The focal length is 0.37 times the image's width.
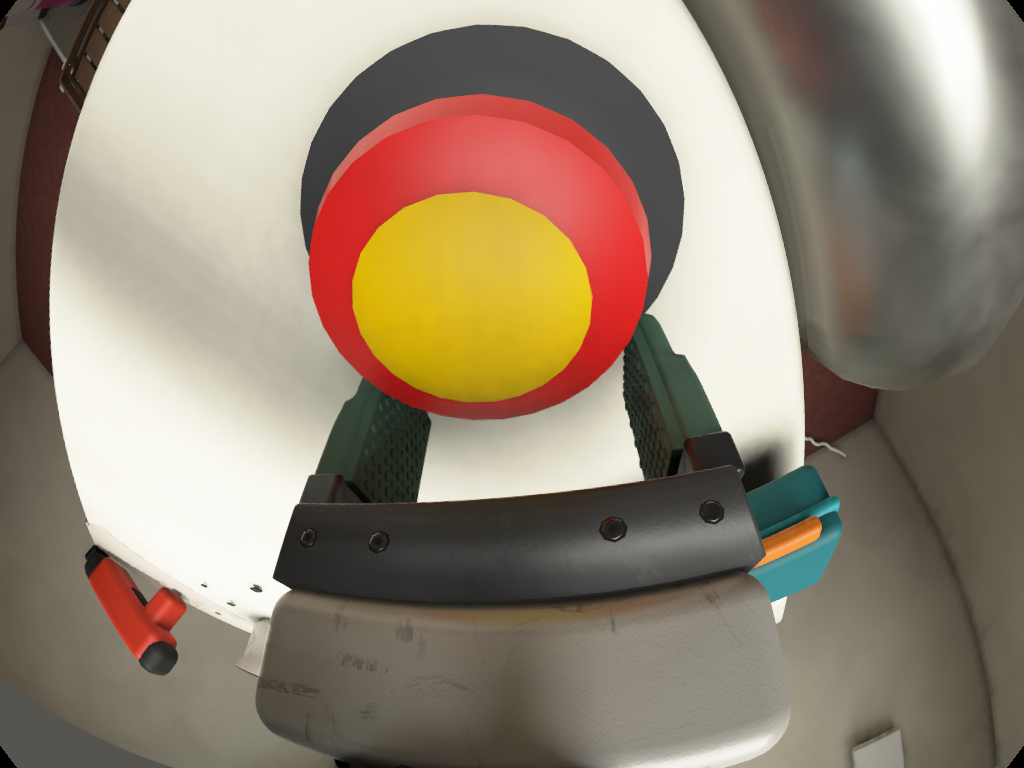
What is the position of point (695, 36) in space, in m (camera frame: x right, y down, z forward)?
(0.057, -0.107, 0.071)

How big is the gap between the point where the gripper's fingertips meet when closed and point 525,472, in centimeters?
9.1

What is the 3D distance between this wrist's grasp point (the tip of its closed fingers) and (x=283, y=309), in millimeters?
101

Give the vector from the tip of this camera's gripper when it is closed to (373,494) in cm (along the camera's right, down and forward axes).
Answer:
(-3.9, 3.3, -3.7)

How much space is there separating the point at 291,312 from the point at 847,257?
0.788 feet

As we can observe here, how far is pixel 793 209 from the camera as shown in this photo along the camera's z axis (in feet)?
0.40

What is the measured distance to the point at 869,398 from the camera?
45.72 inches

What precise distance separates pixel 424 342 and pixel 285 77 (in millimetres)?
108

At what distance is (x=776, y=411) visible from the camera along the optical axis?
0.571 ft

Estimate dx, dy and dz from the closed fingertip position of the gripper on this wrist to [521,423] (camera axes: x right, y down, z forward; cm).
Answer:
(0.3, 2.2, 4.7)

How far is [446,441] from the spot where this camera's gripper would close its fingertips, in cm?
7.4

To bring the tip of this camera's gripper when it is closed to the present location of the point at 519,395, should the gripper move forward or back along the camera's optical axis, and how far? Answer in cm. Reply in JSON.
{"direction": "back", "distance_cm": 5.2}

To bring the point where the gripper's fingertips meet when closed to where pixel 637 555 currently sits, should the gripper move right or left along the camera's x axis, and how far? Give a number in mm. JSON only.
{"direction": "right", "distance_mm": 19}

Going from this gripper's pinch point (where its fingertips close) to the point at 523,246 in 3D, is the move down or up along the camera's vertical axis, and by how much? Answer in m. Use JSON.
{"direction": "up", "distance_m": 0.018}

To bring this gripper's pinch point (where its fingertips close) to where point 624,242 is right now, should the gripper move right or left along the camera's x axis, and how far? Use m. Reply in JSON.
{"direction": "right", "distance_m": 0.018}

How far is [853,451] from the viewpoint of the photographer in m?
1.25

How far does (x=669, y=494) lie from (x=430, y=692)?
2.03 inches

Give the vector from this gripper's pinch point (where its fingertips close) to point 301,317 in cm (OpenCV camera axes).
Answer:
(-8.9, -2.4, 0.7)

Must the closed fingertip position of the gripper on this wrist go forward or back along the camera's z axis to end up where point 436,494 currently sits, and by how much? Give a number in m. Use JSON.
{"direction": "forward", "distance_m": 0.091}

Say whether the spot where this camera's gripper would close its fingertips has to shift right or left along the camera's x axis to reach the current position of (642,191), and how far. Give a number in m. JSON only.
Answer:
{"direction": "right", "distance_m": 0.032}
